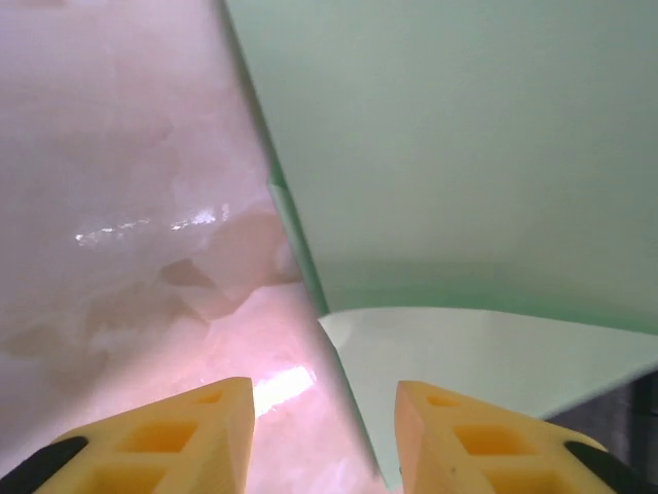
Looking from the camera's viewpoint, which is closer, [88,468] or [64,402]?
[88,468]

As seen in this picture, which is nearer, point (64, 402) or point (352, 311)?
point (64, 402)

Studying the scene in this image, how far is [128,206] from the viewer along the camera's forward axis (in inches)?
3.99

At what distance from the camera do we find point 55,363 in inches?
3.69

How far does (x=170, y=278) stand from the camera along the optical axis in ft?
0.36

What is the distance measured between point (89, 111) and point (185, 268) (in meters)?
0.04

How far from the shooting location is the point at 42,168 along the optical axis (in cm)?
9.0

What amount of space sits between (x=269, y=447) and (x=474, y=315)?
7.9 cm

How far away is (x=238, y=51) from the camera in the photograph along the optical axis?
4.59 inches

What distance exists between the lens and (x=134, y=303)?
104mm

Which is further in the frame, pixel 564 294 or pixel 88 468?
pixel 564 294

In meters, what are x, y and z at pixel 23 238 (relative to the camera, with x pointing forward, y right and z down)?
(0.088, -0.066, -0.003)

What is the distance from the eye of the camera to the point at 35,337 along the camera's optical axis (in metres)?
0.09

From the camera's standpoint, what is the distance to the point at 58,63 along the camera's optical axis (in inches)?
3.55

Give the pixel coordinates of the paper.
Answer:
[463,154]

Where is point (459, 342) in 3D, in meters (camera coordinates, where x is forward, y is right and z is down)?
(0.110, 0.037, 0.025)

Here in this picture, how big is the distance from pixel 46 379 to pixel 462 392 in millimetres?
105

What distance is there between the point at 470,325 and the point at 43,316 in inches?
4.11
